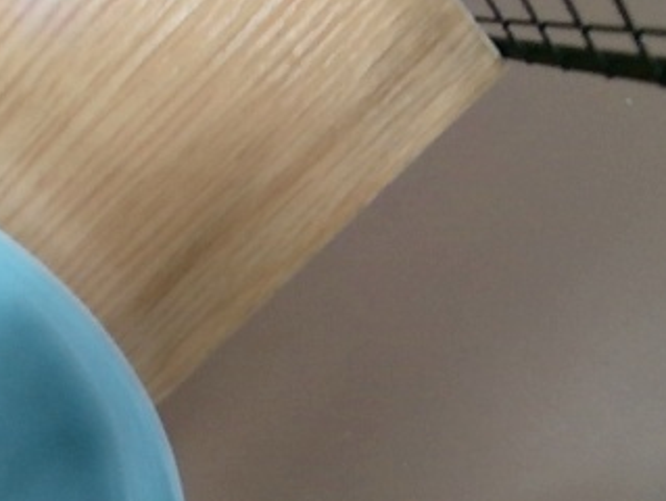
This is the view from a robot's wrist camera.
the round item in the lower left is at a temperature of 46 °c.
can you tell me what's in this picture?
it's a blurry close-up of a light wooden board with part of a blue round dish at the lower left and some black wire mesh at the top right.
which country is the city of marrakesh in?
morocco
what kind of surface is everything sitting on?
it's a plain, smooth greyish-brown surface.
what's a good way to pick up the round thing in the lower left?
grip it gently by the rim
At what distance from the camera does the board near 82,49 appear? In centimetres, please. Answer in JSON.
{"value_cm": 14.4}
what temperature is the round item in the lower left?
it's at 46 °c.
